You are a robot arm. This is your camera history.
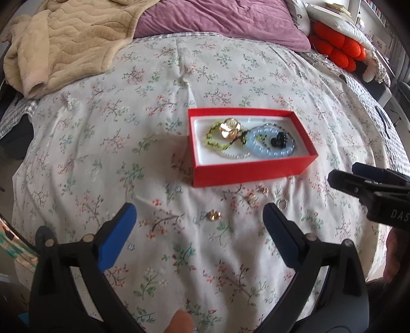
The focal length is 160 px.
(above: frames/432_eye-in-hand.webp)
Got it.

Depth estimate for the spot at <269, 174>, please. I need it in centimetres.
20.3

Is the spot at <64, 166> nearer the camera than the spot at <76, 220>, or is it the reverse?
spot at <76, 220>

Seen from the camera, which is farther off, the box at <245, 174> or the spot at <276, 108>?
spot at <276, 108>

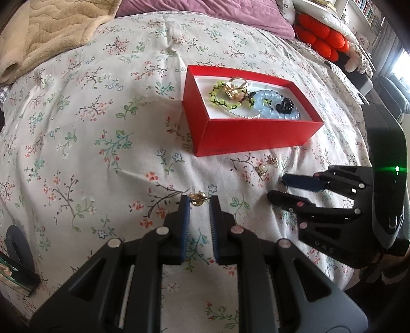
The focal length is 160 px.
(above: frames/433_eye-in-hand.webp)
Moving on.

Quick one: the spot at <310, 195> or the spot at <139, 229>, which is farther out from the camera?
spot at <310, 195>

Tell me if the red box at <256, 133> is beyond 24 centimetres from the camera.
No

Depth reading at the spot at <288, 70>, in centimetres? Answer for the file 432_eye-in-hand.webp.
35.4

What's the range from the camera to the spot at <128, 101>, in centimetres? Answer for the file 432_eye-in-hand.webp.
28.2

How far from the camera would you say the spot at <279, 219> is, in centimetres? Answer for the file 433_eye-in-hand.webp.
15.0

